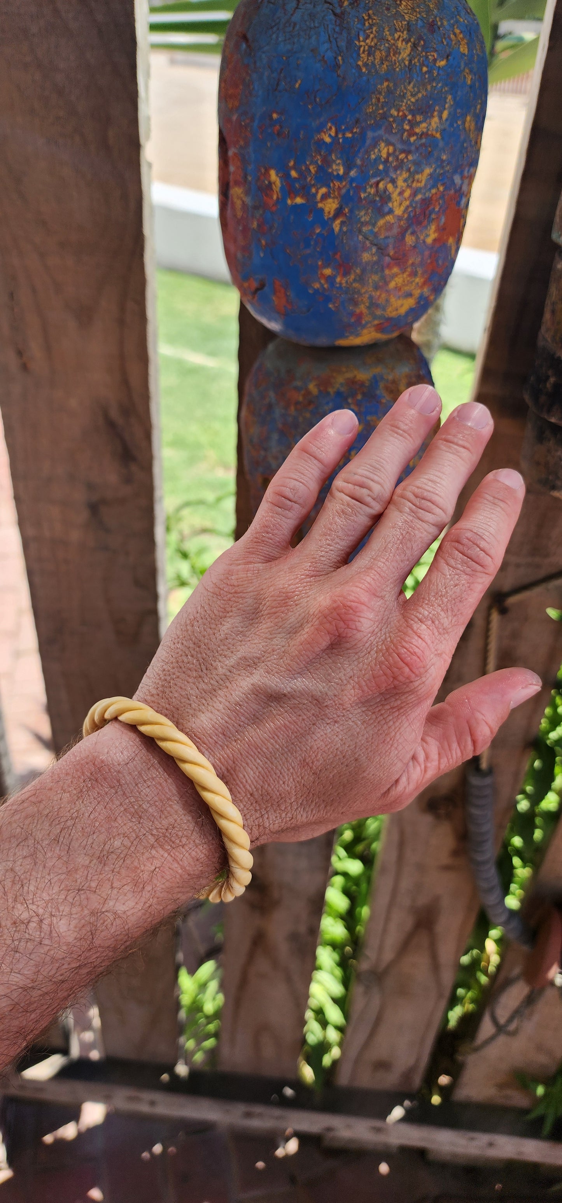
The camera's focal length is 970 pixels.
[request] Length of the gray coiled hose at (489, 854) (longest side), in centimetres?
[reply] 12.2
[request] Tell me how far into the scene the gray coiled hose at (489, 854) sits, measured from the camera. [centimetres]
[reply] 62.8
